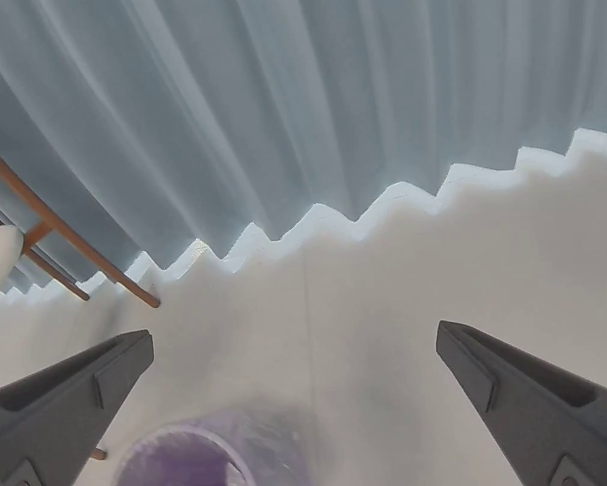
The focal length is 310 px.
viewer distance to the point at (455,427):
47.1 centimeters.
viewer distance to the point at (387,253):
72.2 centimeters.
viewer distance to the point at (450,105):
57.5 centimeters.
viewer distance to the point at (20,251):
49.7 centimeters.
